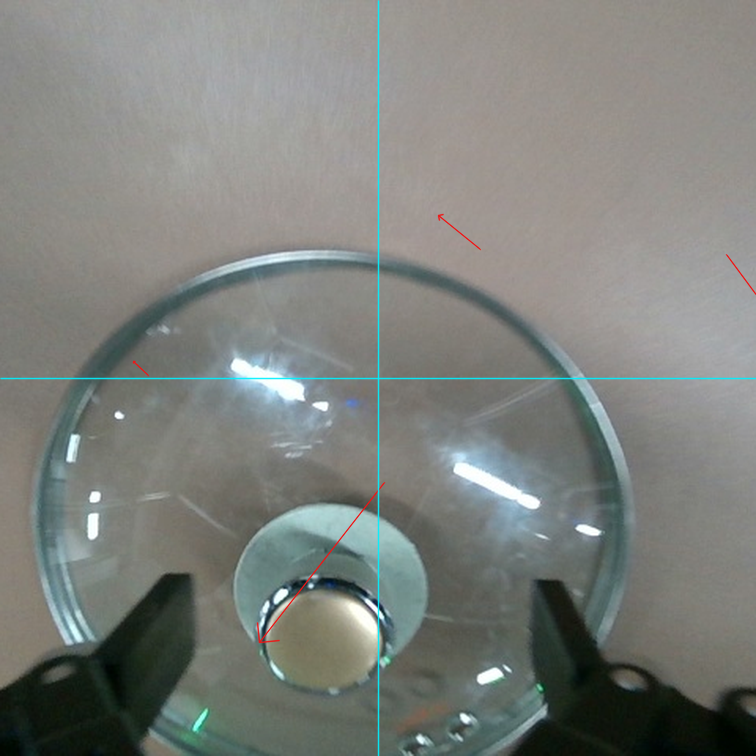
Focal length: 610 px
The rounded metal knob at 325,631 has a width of 3.8 centimeters.
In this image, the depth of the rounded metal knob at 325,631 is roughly 18.9 centimeters.
